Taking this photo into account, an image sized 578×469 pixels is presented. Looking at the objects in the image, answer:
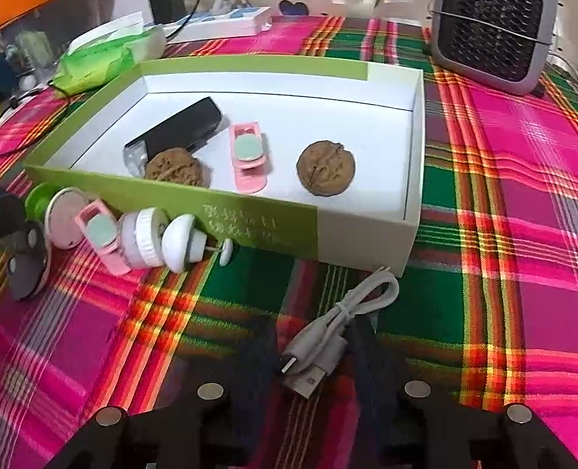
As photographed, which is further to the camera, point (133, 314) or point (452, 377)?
point (133, 314)

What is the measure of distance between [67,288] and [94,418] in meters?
0.114

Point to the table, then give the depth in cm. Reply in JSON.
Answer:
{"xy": [560, 257], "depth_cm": 13.8}

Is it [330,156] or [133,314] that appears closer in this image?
[133,314]

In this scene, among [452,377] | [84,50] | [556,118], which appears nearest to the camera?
[452,377]

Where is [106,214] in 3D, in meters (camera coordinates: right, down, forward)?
(-0.093, -0.011, 0.155)

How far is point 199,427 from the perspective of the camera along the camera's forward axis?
64 mm

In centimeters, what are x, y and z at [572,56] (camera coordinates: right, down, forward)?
(43.0, -28.1, 32.8)

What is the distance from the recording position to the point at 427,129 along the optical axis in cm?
21.5

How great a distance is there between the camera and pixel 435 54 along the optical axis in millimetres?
283

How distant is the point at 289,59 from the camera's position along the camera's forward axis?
0.737 feet

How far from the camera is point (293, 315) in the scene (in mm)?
135

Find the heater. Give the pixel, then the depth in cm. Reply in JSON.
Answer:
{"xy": [493, 20], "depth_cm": 21.8}

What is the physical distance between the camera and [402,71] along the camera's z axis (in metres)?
0.204

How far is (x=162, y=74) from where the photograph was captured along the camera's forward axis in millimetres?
263

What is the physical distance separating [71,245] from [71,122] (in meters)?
0.108

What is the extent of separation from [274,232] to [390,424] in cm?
9.3

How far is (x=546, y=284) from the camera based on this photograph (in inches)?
5.08

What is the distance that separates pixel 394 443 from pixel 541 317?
0.109 meters
